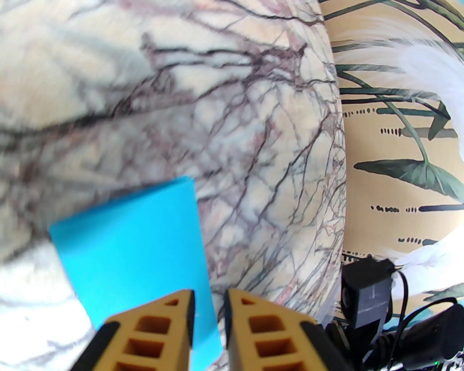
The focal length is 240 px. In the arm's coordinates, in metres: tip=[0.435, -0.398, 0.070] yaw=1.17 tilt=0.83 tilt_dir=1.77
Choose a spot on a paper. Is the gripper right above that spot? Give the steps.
Paper: pixel (133, 246)
Going straight down, the gripper lands at: (134, 254)
Gap right in the image ≈ 0.000 m
Gap up in the image ≈ 0.004 m
Image right, in the arm's axes = (cos(yaw), sin(yaw)) = (cos(1.17), sin(1.17)) = (0.390, 0.921)
Image up, in the arm's axes = (-sin(yaw), cos(yaw)) = (-0.921, 0.390)
Move = gap right · image right + gap up · image up = 0.000 · (0.390, 0.921) + 0.004 · (-0.921, 0.390) = (-0.004, 0.002) m
Target = tip + move = (0.435, -0.398) + (-0.004, 0.002) = (0.431, -0.396) m
Distance to move = √((-0.004)² + 0.002²) = 0.004 m
Lined up (within 0.02 m)? 0.004 < 0.02, so yes
